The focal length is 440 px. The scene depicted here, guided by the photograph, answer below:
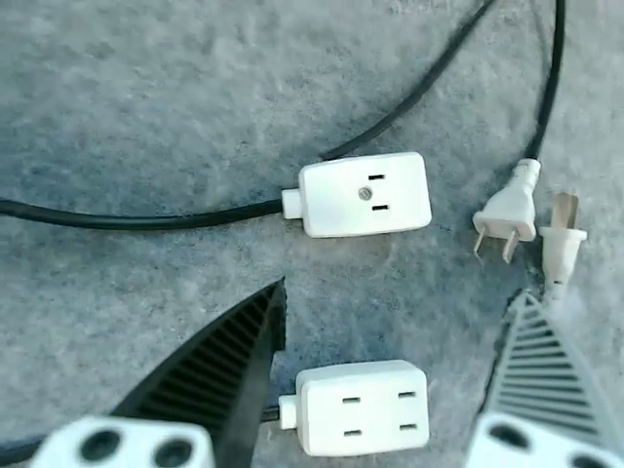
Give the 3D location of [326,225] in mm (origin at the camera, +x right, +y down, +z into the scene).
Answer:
(6, -4, 176)

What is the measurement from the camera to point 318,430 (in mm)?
161

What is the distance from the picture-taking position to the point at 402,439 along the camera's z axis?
160 millimetres

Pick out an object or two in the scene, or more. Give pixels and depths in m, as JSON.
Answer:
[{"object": "white socket", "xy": [356, 409], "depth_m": 0.162}]

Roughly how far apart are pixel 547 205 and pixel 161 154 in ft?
0.59

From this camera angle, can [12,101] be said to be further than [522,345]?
Yes

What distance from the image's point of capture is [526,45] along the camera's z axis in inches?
8.87

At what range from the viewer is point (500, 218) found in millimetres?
195

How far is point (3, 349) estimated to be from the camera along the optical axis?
19.3 cm

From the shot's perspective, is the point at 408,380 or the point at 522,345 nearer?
the point at 522,345

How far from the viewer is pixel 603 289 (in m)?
0.19

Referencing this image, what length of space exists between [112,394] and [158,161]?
106 mm

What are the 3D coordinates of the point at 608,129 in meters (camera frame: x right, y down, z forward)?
(0.139, -0.050, 0.207)

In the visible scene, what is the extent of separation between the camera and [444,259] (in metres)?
0.20

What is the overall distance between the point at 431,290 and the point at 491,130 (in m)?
0.08

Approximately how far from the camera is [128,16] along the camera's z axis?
22.6 centimetres

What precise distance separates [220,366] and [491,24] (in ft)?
0.72

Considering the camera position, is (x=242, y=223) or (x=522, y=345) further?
(x=242, y=223)
